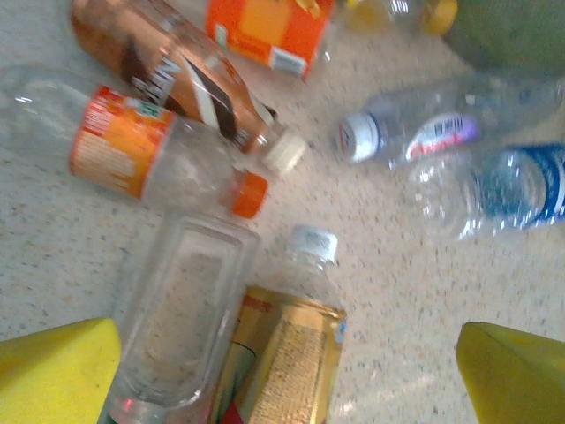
How do I reposition the tool tip sideways and up or down so it's aimed at the gold-label bottle at 287,354? (Unit: inches)

Needs 0.0 in right and 2.8 in down to point at the gold-label bottle at 287,354.

Are the gripper fingertips closer than 7.7 in to the orange-label bottle at 151,159? Write 1 for yes and 0 for no.

1

the brown bottle at 169,62 less than 8.9 in from the end effector fingertips
Write 1 for yes and 0 for no.

1

Estimate how much forward motion is left before the fingertips draw even with the gold-label bottle at 287,354. (Unit: inches)

2.2 in.

